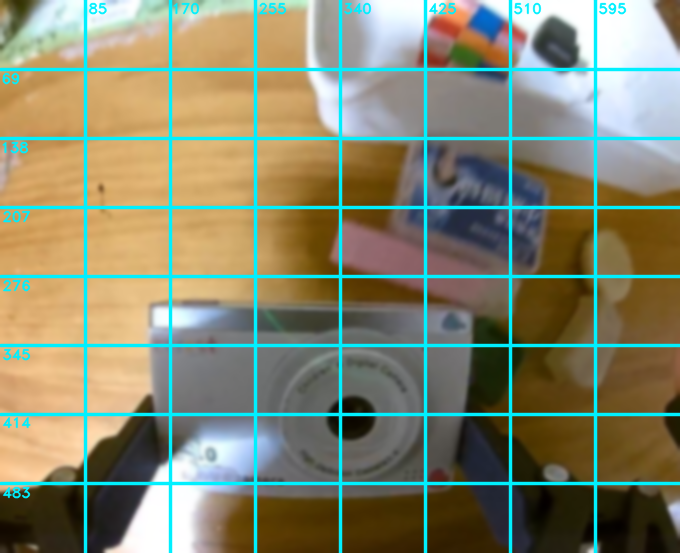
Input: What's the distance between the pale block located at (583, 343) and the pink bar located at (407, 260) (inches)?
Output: 5.2
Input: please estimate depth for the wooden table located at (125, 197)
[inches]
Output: 7.9
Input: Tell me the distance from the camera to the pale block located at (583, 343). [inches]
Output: 7.6
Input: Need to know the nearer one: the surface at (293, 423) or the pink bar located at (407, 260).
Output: surface at (293, 423)
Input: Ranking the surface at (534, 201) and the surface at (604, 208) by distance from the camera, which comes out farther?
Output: surface at (604, 208)
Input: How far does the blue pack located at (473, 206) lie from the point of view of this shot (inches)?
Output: 7.3
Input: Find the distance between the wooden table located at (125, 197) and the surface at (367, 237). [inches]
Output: 6.0
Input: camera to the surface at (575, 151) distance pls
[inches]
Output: 7.4
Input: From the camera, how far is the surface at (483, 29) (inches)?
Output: 6.8
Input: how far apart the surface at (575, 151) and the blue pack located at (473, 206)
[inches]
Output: 3.5
